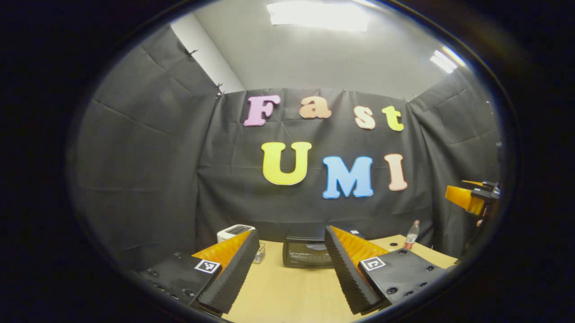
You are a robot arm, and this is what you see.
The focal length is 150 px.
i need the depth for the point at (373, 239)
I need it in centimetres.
Roughly 74.4 cm from the viewpoint.

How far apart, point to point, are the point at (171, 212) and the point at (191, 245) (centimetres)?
That's roughly 32.7 cm.

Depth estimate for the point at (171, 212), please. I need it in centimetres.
62.8 cm from the camera.

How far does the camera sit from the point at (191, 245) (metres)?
It's 0.693 m away.

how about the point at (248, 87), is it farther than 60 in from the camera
yes

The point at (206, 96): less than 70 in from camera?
yes

